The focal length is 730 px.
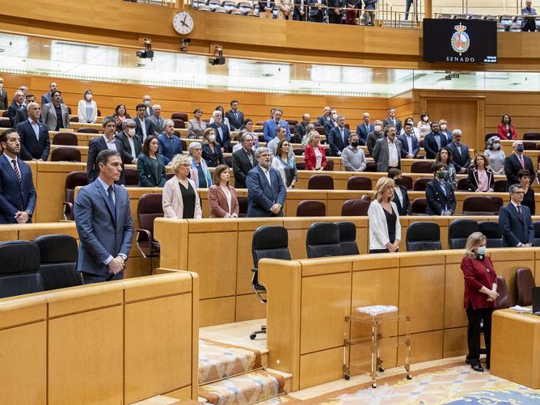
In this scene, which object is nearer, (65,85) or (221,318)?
(221,318)

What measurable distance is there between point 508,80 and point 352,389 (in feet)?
42.7

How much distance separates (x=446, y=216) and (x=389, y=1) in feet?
42.1

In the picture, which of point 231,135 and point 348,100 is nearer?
point 231,135

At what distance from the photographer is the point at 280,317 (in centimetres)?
537

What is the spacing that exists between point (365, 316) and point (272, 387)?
1076 mm

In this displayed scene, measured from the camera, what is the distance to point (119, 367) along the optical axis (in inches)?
145

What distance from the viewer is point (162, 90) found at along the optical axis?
16031mm

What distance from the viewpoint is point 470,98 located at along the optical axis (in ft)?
56.0

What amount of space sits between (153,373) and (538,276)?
4693 mm

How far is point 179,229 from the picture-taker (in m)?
5.80

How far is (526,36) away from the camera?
648 inches

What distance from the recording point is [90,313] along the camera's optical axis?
3531mm

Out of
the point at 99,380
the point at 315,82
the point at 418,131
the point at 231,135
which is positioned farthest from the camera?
the point at 315,82

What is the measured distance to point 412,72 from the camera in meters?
16.6

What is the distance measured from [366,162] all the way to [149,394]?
7.49 m

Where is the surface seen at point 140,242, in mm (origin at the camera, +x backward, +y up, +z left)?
(-6222, -344, 1124)

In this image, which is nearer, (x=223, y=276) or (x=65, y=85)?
(x=223, y=276)

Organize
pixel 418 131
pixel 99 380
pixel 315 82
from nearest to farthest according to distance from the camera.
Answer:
pixel 99 380, pixel 418 131, pixel 315 82

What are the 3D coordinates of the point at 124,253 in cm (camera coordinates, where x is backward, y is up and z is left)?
(-434, -31, 88)

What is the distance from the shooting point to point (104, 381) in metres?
3.60

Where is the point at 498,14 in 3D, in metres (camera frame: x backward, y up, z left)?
(-19.27, 4.88, -5.90)

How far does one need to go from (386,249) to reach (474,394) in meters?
1.46
